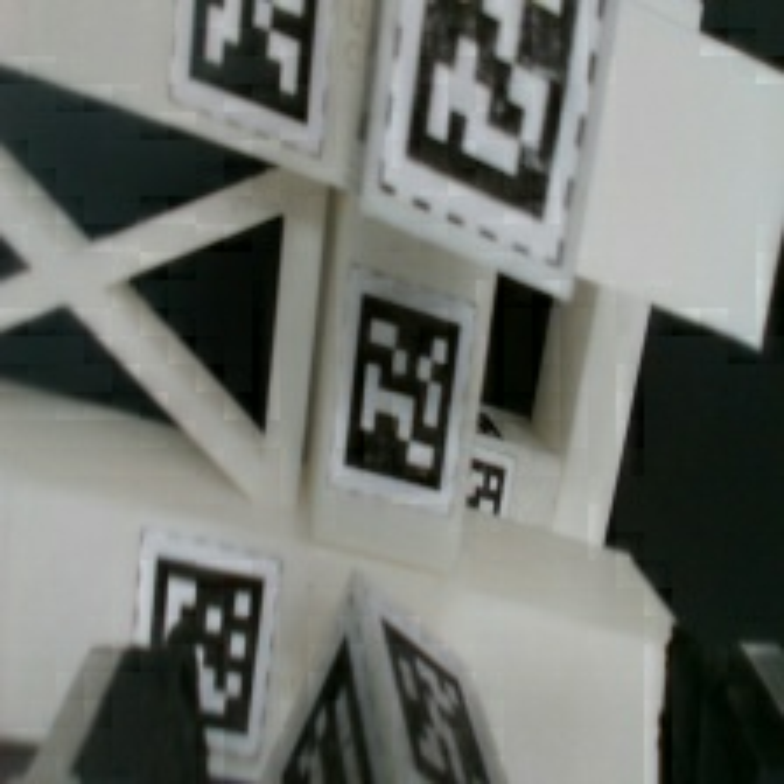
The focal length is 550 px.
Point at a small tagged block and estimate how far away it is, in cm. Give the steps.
Position in the image: (215, 600)
Edges: (137, 641), (269, 652)
Size in pixels = √((269 - 137)² + (652 - 641)²) = 132 px
Physical size ≈ 2.4 cm
Depth = focal length × physical size / size in pixels = 550 × 2.4 / 132 = 10.0 cm
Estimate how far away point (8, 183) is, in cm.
9.5
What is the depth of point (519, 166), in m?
0.071
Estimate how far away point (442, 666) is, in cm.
10.0
